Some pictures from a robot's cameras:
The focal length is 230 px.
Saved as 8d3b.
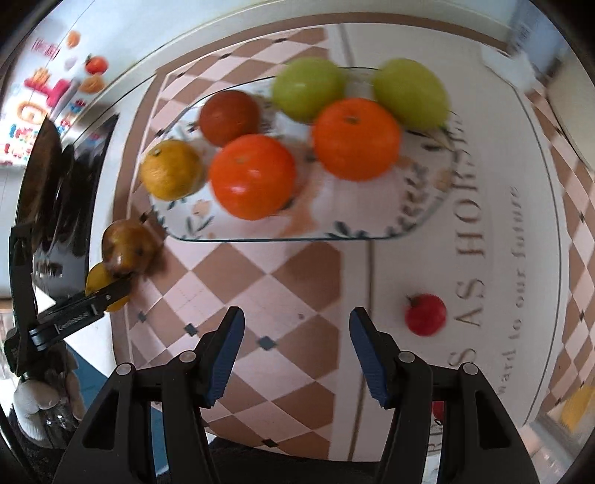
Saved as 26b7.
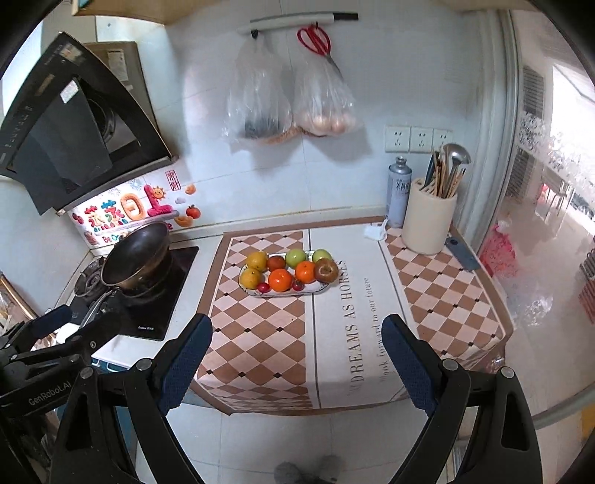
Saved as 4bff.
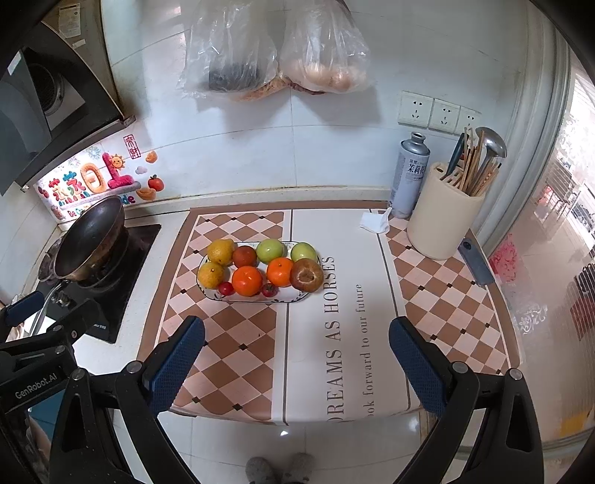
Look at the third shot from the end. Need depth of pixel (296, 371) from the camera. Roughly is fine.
about 18 centimeters
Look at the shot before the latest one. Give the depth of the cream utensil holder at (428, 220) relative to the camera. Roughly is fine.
about 58 centimeters
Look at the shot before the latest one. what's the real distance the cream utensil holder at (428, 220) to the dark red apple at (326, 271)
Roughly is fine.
about 33 centimeters
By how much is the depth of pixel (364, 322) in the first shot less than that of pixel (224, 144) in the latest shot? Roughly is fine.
44 centimeters
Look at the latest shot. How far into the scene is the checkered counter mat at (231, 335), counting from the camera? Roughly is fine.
about 43 centimeters
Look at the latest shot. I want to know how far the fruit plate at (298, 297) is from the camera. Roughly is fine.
about 46 centimeters
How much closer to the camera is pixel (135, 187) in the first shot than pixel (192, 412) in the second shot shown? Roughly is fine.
79 centimeters
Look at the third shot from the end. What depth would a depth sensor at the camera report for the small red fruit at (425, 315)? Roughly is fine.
about 14 centimeters
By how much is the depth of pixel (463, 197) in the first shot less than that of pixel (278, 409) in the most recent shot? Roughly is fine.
18 centimeters
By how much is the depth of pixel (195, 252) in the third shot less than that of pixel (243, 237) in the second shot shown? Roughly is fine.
28 centimeters
